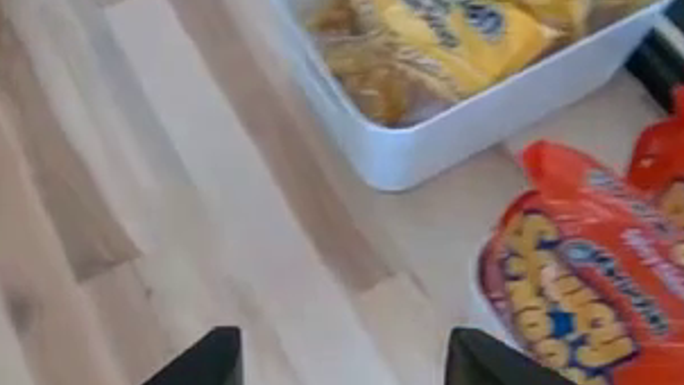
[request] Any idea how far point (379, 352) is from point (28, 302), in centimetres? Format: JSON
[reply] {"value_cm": 20.4}
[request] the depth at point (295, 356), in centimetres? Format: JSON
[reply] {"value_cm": 39.5}
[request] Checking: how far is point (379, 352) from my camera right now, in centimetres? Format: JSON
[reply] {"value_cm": 39.6}
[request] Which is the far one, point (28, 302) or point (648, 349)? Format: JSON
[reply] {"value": "point (28, 302)"}
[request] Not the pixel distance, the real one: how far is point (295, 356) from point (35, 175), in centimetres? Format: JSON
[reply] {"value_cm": 20.2}
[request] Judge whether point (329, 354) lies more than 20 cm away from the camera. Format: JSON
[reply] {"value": true}
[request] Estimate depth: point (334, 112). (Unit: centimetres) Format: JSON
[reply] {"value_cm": 41.9}
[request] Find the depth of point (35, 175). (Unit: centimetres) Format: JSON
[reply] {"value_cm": 44.6}
